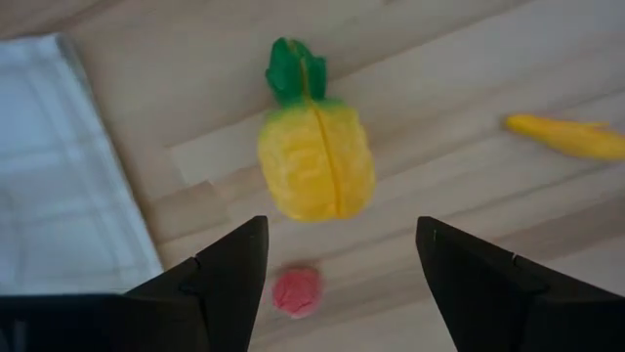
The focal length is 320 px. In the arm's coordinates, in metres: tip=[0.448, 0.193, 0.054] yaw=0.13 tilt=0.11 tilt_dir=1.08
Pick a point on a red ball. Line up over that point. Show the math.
Red ball: pixel (298, 284)
Going straight down, the gripper lands at: (336, 211)
Offset right in the image ≈ -0.016 m
Offset up in the image ≈ -0.056 m
Image right, in the arm's axes = (cos(yaw), sin(yaw)) = (cos(0.13), sin(0.13)) = (0.992, 0.130)
Image up, in the arm's axes = (-sin(yaw), cos(yaw)) = (-0.130, 0.992)
Move = offset right × image right + offset up × image up = -0.016 × (0.992, 0.130) + (-0.056) × (-0.130, 0.992) = (-0.009, -0.058) m
Target = tip + move = (0.448, 0.193) + (-0.009, -0.058) = (0.439, 0.135) m
Length of the move = √((-0.009)² + (-0.058)²) = 0.059 m
Lined up before the move (within 0.02 m)? 0.059 ≥ 0.02, so no
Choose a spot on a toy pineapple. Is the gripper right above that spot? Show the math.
Toy pineapple: pixel (313, 151)
Going straight down, the gripper lands at: (336, 211)
Offset right in the image ≈ -0.009 m
Offset up in the image ≈ 0.025 m
Image right, in the arm's axes = (cos(yaw), sin(yaw)) = (cos(0.13), sin(0.13)) = (0.992, 0.130)
Image up, in the arm's axes = (-sin(yaw), cos(yaw)) = (-0.130, 0.992)
Move = offset right × image right + offset up × image up = -0.009 × (0.992, 0.130) + 0.025 × (-0.130, 0.992) = (-0.012, 0.024) m
Target = tip + move = (0.448, 0.193) + (-0.012, 0.024) = (0.436, 0.217) m
Length of the move = √((-0.012)² + 0.024²) = 0.027 m
Lined up (within 0.02 m)? 0.027 ≥ 0.02, so no
